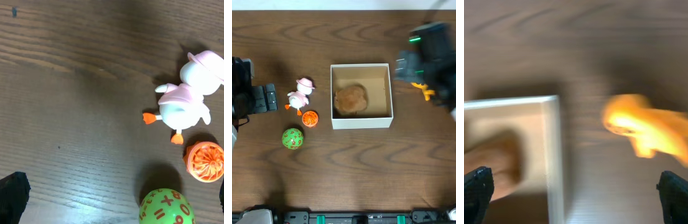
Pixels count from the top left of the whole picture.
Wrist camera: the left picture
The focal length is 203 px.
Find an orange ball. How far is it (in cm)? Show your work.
Pixel: (206, 161)
Opposite edges: (205, 141), (205, 182)
Size in the image = 182 - 141 = 41 px
Physical size ~ 5.2 cm
Depth = focal length * physical size / size in the image = 203 * 5.2 / 41 = 25.7 cm
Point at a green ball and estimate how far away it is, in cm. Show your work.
Pixel: (167, 208)
Opposite edges: (140, 205), (190, 205)
Size in the image = 190 - 140 = 50 px
Physical size ~ 5.8 cm
Depth = focal length * physical size / size in the image = 203 * 5.8 / 50 = 23.5 cm
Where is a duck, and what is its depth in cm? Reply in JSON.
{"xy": [188, 99], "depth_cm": 23.8}
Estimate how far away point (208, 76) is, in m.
0.237
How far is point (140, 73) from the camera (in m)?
0.284
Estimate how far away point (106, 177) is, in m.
0.273
